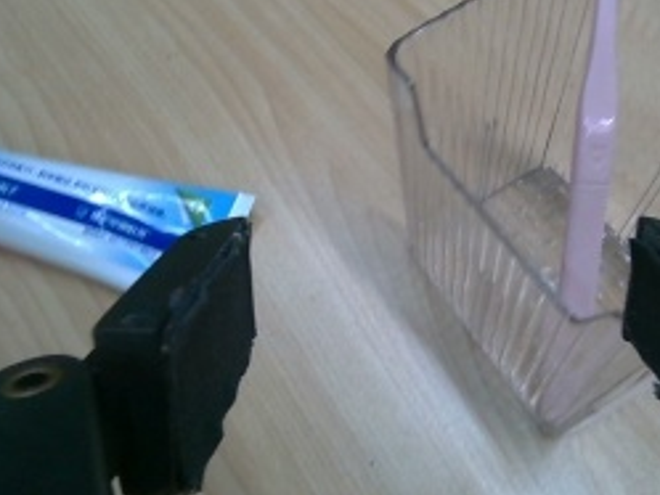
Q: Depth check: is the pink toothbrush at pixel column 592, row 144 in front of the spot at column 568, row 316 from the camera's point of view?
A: No
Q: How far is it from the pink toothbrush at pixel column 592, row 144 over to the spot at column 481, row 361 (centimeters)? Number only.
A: 9
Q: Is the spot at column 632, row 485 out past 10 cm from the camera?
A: Yes
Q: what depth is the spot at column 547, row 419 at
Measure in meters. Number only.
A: 0.19
